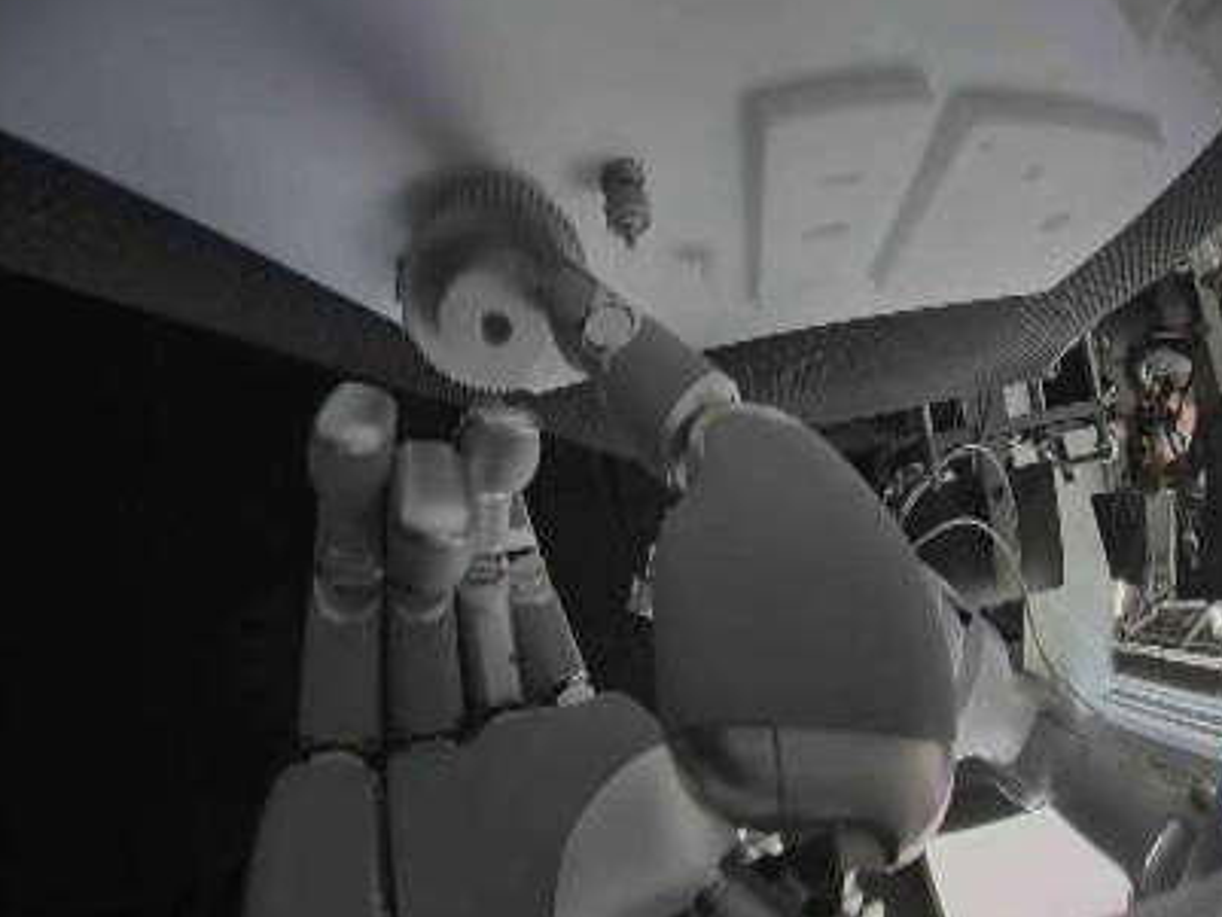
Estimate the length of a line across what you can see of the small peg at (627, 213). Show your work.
Actual size ≈ 2.1 cm
Edge pixels: (617, 161), (634, 244)
Size in the image = √((634 − 617)² + (244 − 161)²) = 85 px
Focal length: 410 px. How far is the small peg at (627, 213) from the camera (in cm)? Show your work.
Depth = focal length × actual size / size in the image = 410 × 2.1 / 85 = 10.1 cm
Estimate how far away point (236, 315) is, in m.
0.14
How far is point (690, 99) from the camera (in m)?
0.09
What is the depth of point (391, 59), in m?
0.07
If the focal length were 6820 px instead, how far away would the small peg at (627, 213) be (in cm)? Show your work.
Depth = focal length × actual size / size in the image = 6820 × 2.1 / 85 = 168.5 cm
